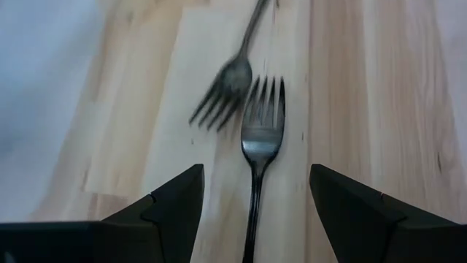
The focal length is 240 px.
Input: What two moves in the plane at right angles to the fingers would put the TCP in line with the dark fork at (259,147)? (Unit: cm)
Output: Right by 0.3 cm; up by 0.2 cm
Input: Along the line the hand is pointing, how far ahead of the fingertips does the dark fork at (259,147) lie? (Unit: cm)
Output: 2.7 cm
